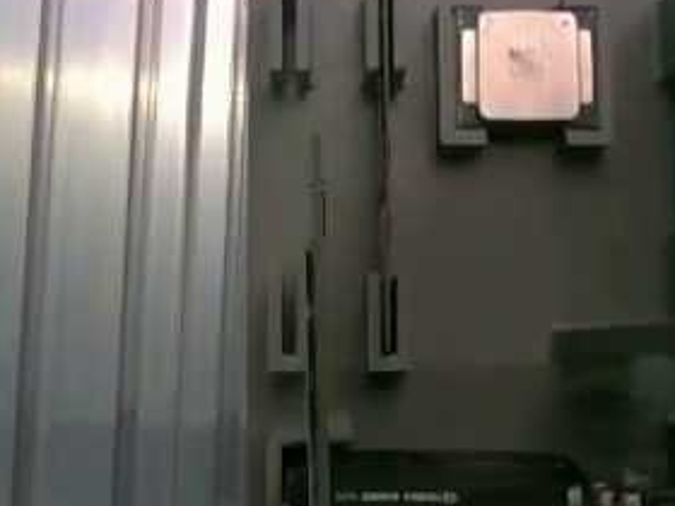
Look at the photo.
Which object lies further away from the lens, the tray at (x=521, y=278) or the black expansion card at (x=454, y=485)?
The tray.

Tell me the distance from the viewpoint to the silver processor chip at (x=521, y=73).
363 millimetres.

How far into the scene is the point at (x=3, y=42), counting from the camera?
377 millimetres.

If I'm looking through this camera, how far away is the point at (x=599, y=225)?
371 millimetres.

How far away from the viewer does the point at (x=148, y=471) sit?
359 millimetres.

Depth of the point at (x=415, y=299) from the viewer?
363 millimetres.

